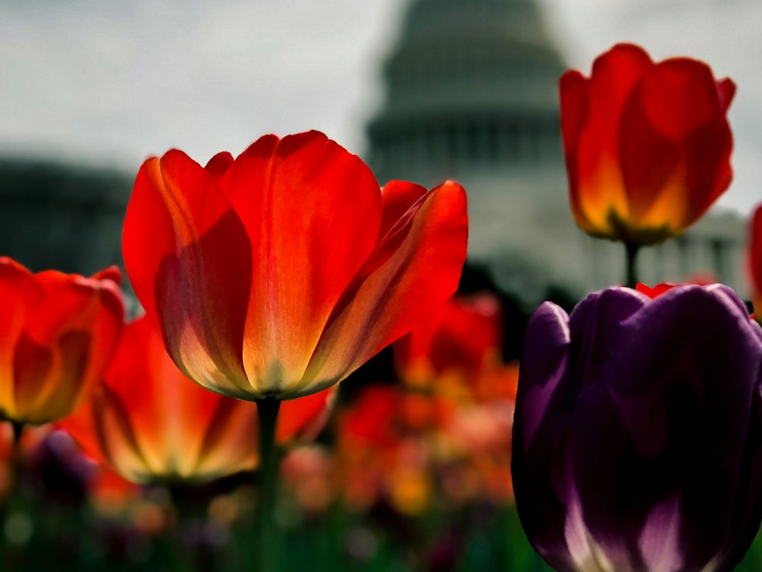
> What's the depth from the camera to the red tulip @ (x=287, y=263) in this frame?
15.4 inches.
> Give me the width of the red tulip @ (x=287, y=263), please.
3.0 inches.
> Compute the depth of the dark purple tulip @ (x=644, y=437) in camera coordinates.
13.9 inches.
